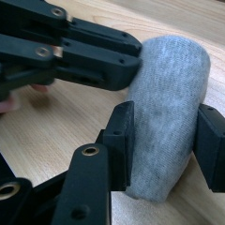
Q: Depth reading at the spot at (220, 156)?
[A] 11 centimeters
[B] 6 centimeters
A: B
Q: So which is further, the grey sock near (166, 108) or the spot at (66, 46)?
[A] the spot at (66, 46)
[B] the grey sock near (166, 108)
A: A
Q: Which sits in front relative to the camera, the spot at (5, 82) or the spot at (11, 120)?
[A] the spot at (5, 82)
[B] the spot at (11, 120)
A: A
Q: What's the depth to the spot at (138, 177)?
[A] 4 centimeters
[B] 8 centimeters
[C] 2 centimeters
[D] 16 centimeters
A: B
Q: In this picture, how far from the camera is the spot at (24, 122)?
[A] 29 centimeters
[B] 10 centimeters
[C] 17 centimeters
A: C
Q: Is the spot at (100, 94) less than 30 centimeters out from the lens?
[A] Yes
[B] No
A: A
